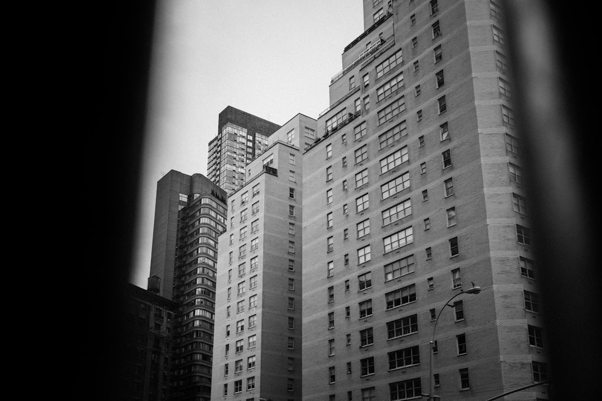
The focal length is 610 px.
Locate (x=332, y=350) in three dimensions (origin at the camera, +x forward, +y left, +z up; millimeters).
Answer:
(78438, -4083, -19473)

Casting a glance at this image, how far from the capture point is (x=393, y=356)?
2692 inches

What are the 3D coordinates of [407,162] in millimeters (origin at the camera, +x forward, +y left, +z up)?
(74875, -13140, 4725)

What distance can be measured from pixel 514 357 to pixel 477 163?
20.7m

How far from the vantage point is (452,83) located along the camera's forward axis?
7194 cm

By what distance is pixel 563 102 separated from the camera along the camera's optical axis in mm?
2236

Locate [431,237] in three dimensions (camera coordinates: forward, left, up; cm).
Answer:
(6806, -1464, -417)

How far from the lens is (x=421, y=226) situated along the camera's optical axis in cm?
6981

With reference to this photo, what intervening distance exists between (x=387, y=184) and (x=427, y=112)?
33.6 ft

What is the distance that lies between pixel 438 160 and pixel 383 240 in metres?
12.2

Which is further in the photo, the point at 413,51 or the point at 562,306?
the point at 413,51

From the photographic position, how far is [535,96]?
7.18ft

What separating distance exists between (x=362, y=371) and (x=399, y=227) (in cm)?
1775

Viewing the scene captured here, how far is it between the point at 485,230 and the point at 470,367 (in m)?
13.7

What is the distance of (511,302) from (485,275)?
3742 mm

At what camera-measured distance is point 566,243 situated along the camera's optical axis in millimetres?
2088

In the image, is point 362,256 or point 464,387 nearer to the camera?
point 464,387

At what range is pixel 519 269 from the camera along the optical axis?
59250 millimetres

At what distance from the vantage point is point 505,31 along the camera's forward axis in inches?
87.0

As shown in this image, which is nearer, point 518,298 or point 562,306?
point 562,306

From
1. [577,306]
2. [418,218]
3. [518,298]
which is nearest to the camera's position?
[577,306]

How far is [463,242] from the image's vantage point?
2510 inches

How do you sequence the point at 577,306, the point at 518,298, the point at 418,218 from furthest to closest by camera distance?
the point at 418,218, the point at 518,298, the point at 577,306
